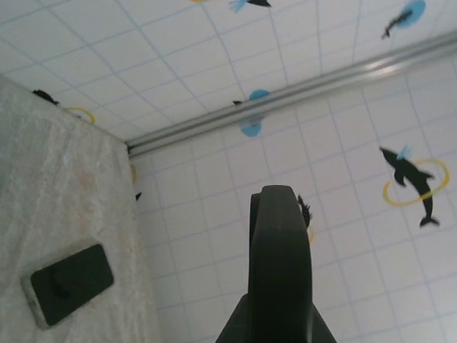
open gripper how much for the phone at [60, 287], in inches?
2.7 in.

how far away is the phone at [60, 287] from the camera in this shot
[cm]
43.4 cm.

